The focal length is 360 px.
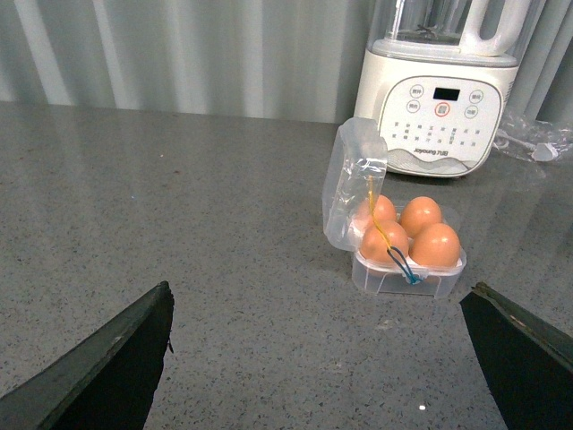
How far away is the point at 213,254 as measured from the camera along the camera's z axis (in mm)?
367

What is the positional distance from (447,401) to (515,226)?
11.71 inches

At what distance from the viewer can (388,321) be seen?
0.303 m

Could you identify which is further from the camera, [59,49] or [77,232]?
[59,49]

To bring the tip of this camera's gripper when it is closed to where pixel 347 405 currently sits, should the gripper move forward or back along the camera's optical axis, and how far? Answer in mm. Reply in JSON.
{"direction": "forward", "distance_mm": 137}

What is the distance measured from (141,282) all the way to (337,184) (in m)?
0.199

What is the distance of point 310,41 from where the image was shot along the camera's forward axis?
697 mm

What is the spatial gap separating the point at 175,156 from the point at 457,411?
509 mm

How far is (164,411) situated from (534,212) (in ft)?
1.656

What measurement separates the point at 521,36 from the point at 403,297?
1.352 ft

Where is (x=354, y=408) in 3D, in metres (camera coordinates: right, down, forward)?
(0.046, 0.125, 0.237)

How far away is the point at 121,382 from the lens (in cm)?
7.4

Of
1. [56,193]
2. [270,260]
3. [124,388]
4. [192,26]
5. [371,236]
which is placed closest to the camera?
[124,388]

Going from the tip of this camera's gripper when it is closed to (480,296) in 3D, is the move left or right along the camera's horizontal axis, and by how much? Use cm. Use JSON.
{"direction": "right", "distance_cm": 4.3}

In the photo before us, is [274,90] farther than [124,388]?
Yes

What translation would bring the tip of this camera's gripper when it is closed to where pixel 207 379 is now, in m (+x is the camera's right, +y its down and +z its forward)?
(-0.064, 0.090, 0.148)

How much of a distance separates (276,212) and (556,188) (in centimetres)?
44.8

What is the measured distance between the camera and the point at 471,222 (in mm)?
453

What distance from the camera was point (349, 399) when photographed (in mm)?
242

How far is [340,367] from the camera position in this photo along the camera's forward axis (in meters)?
0.263

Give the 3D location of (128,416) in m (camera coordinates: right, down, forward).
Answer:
(-0.035, 0.043, 0.078)

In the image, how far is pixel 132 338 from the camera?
7.7cm

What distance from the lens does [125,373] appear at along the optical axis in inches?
2.97

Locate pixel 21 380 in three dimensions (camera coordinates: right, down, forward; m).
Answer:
(-0.181, 0.110, 0.243)

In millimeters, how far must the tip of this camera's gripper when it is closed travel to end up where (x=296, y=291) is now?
230

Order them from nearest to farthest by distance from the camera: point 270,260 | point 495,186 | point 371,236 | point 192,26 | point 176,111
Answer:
point 371,236 < point 270,260 < point 495,186 < point 192,26 < point 176,111

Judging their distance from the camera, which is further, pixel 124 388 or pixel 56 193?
pixel 56 193
